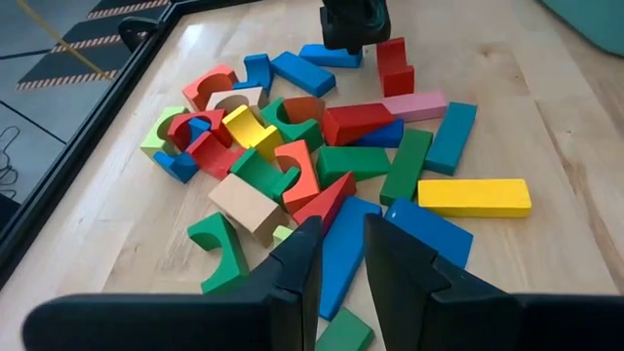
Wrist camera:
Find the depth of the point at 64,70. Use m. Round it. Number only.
2.60
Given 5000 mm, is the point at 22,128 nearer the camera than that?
Yep
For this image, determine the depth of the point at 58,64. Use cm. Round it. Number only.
269
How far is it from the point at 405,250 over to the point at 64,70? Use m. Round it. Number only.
3.40
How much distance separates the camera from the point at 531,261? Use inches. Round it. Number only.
8
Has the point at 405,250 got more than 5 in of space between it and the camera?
Nope
